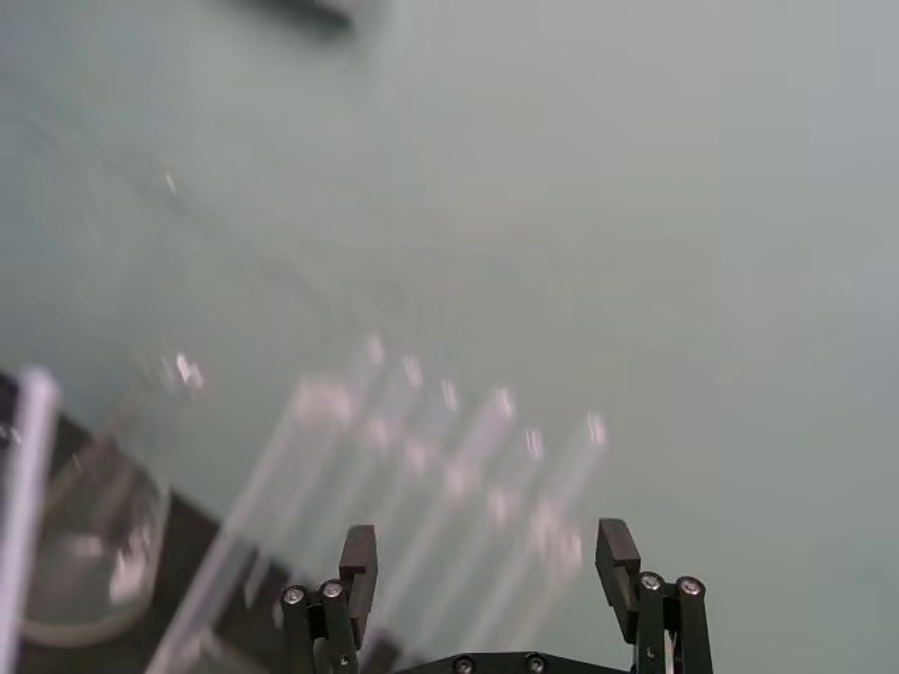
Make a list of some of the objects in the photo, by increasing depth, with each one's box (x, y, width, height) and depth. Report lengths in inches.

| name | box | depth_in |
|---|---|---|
| clear test tube | [461, 414, 146, 238] | 10.1 |
| clear test tube | [379, 389, 137, 229] | 10.3 |
| clear test tube | [146, 338, 237, 336] | 10.9 |
| clear glass flask | [22, 354, 180, 292] | 11.6 |

